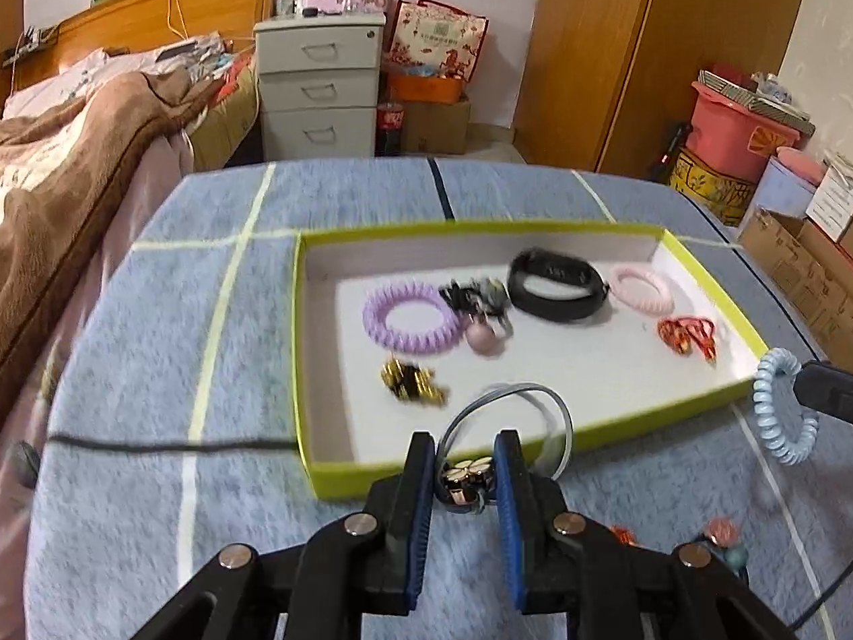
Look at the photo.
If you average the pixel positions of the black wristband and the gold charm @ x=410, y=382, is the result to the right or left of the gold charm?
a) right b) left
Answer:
a
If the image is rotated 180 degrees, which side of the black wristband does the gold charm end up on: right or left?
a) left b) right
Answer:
b
